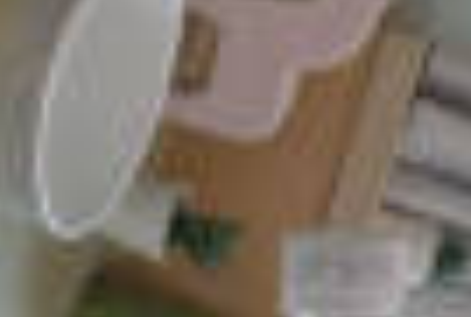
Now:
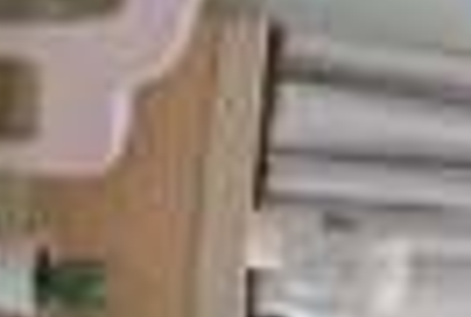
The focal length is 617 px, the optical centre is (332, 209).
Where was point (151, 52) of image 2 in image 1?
[329, 43]
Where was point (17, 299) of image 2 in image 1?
[148, 239]
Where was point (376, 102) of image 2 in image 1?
out of view
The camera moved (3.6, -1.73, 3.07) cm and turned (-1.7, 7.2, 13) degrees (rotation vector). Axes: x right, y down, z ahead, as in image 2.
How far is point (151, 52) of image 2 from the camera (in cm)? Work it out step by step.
Same point in image 1: (329, 43)
Lens distortion: too large to triangulate
Estimated depth ≈ 37.1 cm
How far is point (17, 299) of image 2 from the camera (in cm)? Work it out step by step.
Same point in image 1: (148, 239)
Lens distortion: too large to triangulate
Estimated depth ≈ 37.5 cm
